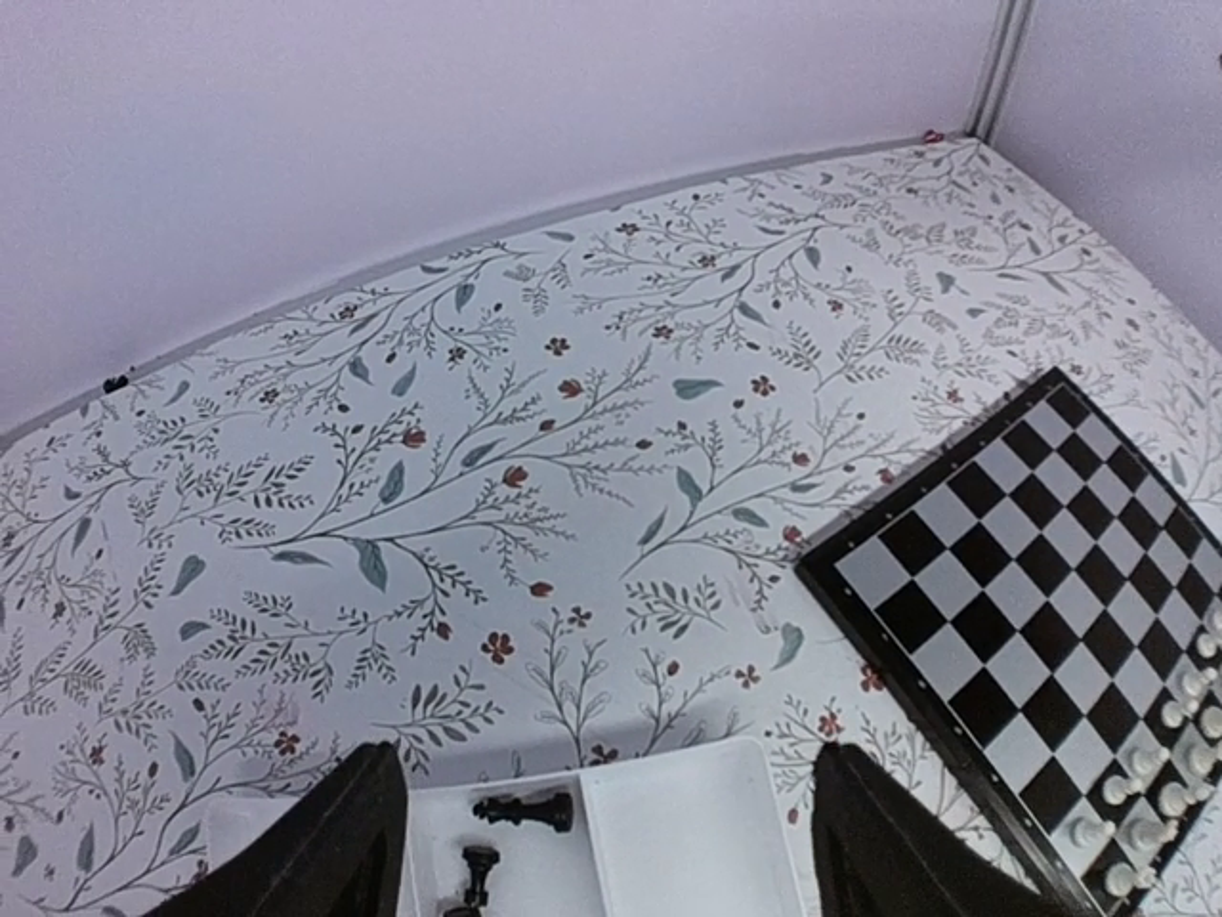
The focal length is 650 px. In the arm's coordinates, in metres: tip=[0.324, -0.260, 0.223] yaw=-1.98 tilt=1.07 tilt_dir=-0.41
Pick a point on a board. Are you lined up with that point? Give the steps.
Board: pixel (1028, 587)
Where the gripper would land if lowered straight down: (608, 831)
Gap right in the image ≈ 0.241 m
Gap up in the image ≈ 0.106 m
Image right, in the arm's axes = (cos(yaw), sin(yaw)) = (cos(-1.98), sin(-1.98)) = (-0.398, -0.917)
Image up, in the arm's axes = (-sin(yaw), cos(yaw)) = (0.917, -0.398)
Move = gap right × image right + gap up × image up = 0.241 × (-0.398, -0.917) + 0.106 × (0.917, -0.398) = (0.001, -0.263) m
Target = tip + move = (0.324, -0.260) + (0.001, -0.263) = (0.325, -0.523) m
Length of the move = √(0.001² + (-0.263)²) = 0.263 m
Lined up (within 0.02 m)? 0.263 ≥ 0.02, so no
